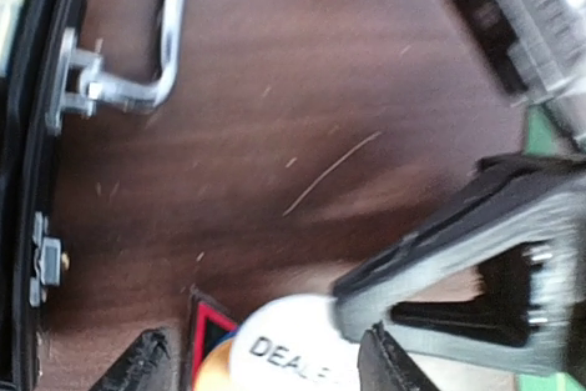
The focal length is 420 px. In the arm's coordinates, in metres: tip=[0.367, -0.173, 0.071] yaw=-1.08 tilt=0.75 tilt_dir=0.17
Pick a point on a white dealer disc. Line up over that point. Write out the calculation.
White dealer disc: pixel (289, 364)
Spot straight below the gripper: (241, 329)
Offset right in the image ≈ 0.015 m
Offset up in the image ≈ -0.012 m
Image right, in the arm's axes = (cos(yaw), sin(yaw)) = (cos(-1.08), sin(-1.08)) = (0.471, -0.882)
Image up, in the arm's axes = (-sin(yaw), cos(yaw)) = (0.882, 0.471)
Move = offset right * image right + offset up * image up = 0.015 * (0.471, -0.882) + (-0.012) * (0.882, 0.471) = (-0.004, -0.019) m
Target = tip + move = (0.367, -0.173) + (-0.004, -0.019) = (0.363, -0.192) m
Distance to move = sqrt((-0.004)^2 + (-0.019)^2) = 0.019 m
Already lined up (within 0.02 m)? 0.019 < 0.02, so yes
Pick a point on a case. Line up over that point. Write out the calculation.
Case: pixel (19, 199)
Spot straight below the gripper: (241, 329)
Offset right in the image ≈ -0.067 m
Offset up in the image ≈ 0.037 m
Image right, in the arm's axes = (cos(yaw), sin(yaw)) = (cos(-1.08), sin(-1.08)) = (0.471, -0.882)
Image up, in the arm's axes = (-sin(yaw), cos(yaw)) = (0.882, 0.471)
Move = offset right * image right + offset up * image up = -0.067 * (0.471, -0.882) + 0.037 * (0.882, 0.471) = (0.001, 0.077) m
Target = tip + move = (0.367, -0.173) + (0.001, 0.077) = (0.368, -0.096) m
Distance to move = sqrt(0.001^2 + 0.077^2) = 0.077 m
Already lined up (within 0.02 m)? 0.077 >= 0.02, so no
